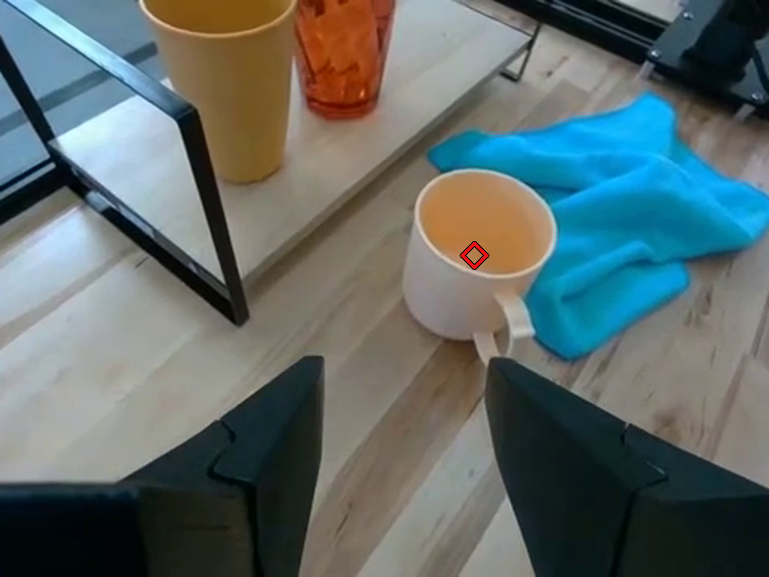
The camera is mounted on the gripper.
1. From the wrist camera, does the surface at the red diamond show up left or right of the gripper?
right
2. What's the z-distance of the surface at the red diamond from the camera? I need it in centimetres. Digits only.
38.3
